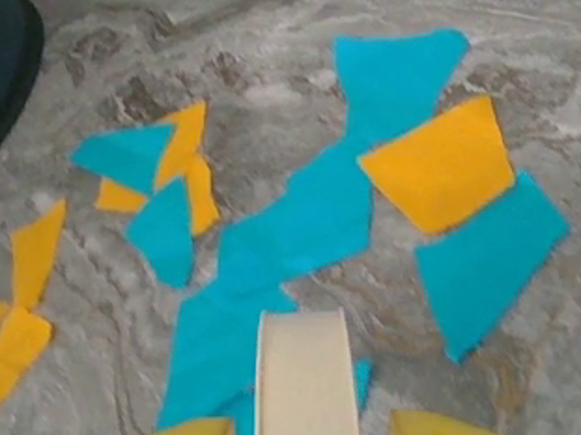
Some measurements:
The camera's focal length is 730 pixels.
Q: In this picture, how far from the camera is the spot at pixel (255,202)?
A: 0.37 meters
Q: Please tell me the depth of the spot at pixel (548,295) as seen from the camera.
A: 0.28 meters
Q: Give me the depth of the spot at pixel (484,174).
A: 0.31 meters
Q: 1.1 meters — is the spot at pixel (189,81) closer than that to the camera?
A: yes
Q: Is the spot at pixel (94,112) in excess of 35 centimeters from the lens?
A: yes
